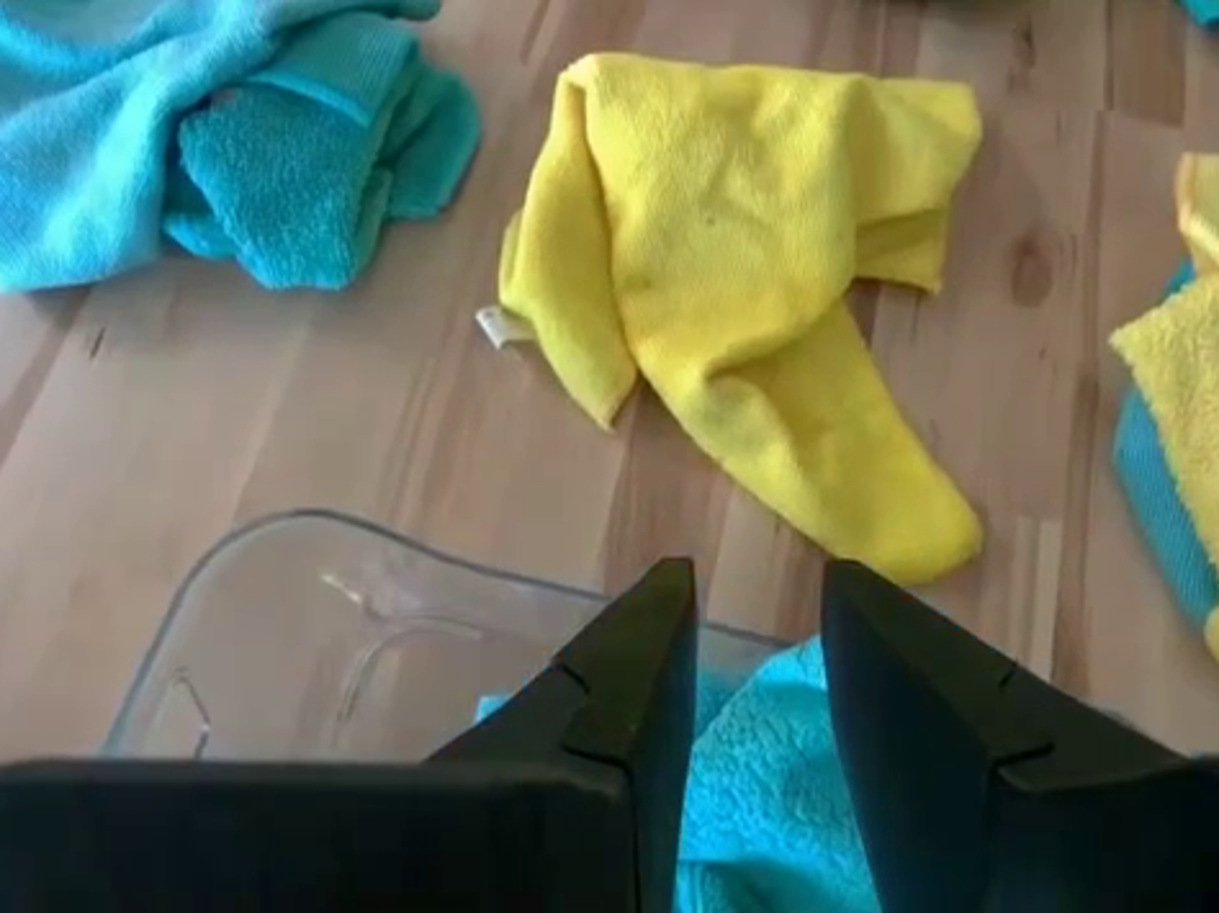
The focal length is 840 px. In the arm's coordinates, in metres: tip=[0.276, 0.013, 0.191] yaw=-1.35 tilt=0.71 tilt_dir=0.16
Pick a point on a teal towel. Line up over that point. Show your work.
Teal towel: at (749, 757)
Spot straight below the gripper: (691, 709)
Offset right in the picture ≈ 0.014 m
Offset up in the picture ≈ -0.017 m
Picture right, in the arm's axes = (cos(yaw), sin(yaw)) = (cos(-1.35), sin(-1.35)) = (0.219, -0.976)
Picture up, in the arm's axes = (-sin(yaw), cos(yaw)) = (0.976, 0.219)
Move = offset right × picture right + offset up × picture up = 0.014 × (0.219, -0.976) + (-0.017) × (0.976, 0.219) = (-0.014, -0.017) m
Target = tip + move = (0.276, 0.013) + (-0.014, -0.017) = (0.262, -0.004) m
Length of the move = √((-0.014)² + (-0.017)²) = 0.022 m
Lined up before moving (within 0.02 m)? 0.022 ≥ 0.02, so no
